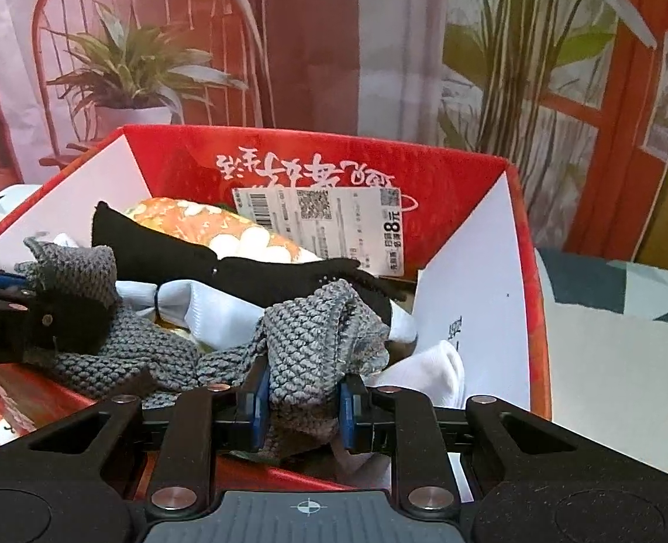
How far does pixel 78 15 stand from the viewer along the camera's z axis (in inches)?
18.44

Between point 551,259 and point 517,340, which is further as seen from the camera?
point 551,259

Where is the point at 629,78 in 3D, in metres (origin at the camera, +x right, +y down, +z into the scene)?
(0.330, -0.209, 0.366)

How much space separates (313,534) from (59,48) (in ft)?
2.368

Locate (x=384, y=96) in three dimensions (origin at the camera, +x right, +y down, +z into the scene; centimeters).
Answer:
(6.0, -20.1, 47.4)

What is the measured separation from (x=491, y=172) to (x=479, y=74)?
22.0 centimetres

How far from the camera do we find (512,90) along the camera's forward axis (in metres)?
0.425

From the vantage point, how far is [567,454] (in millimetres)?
65

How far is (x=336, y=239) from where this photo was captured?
338mm

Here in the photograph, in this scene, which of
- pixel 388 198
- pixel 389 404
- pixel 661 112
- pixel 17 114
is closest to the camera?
pixel 389 404

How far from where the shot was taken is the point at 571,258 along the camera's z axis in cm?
41.5

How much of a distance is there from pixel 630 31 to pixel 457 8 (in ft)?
0.644

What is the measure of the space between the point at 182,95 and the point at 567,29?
0.483m

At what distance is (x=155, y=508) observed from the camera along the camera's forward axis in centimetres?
5.3

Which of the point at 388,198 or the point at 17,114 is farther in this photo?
the point at 17,114

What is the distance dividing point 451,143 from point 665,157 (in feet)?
0.907

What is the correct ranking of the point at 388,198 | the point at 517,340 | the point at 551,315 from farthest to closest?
the point at 551,315, the point at 388,198, the point at 517,340

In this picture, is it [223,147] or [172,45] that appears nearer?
[223,147]

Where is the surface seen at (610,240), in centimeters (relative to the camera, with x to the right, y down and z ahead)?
(36.5, -4.0, 49.2)

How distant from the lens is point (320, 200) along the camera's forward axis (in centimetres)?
32.1

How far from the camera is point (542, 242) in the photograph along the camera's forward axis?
1.720ft

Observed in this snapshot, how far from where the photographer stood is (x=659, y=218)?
44.6 centimetres

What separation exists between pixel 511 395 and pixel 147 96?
587 mm
